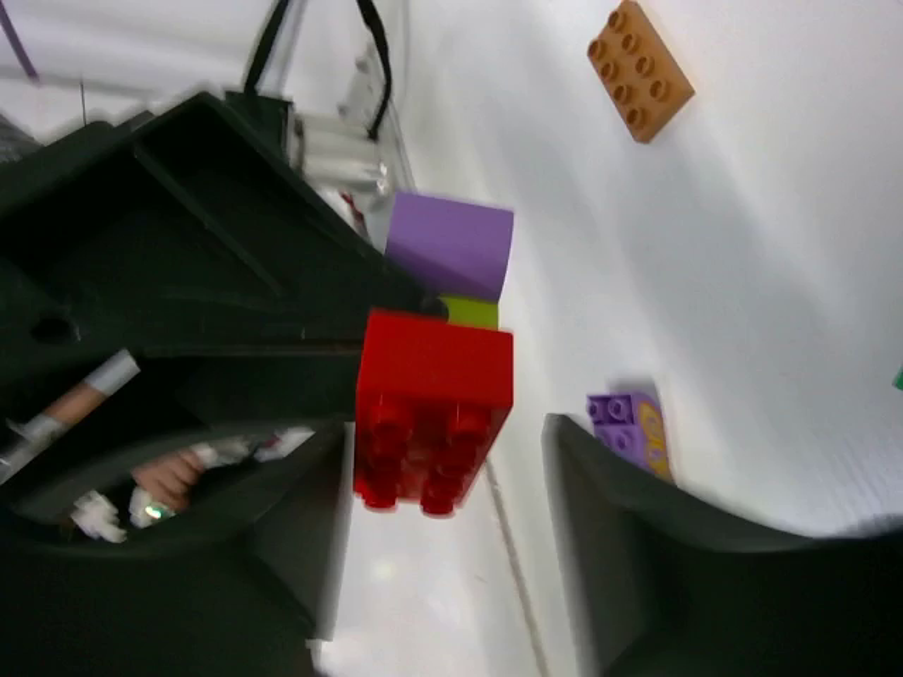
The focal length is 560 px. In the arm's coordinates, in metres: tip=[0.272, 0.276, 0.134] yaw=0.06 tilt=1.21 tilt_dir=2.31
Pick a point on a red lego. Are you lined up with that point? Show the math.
Red lego: pixel (433, 380)
Spot straight below the gripper: (760, 388)
Offset right in the picture: about 0.029 m (measured parallel to the ground, though from here the point appears left of the landing spot)
Offset up in the picture: about 0.016 m
Picture right, in the arm's axes = (cos(yaw), sin(yaw)) = (cos(0.06), sin(0.06)) = (0.998, 0.060)
Picture up, in the arm's axes = (-sin(yaw), cos(yaw)) = (-0.060, 0.998)
Move = offset right * picture right + offset up * picture up = 0.029 * (0.998, 0.060) + 0.016 * (-0.060, 0.998) = (0.028, 0.018) m
Goal = tip + move = (0.272, 0.276) + (0.028, 0.018) = (0.300, 0.294) m
Length of the move = sqrt(0.028^2 + 0.018^2) = 0.033 m
Lined up (within 0.02 m)? 0.033 >= 0.02, so no
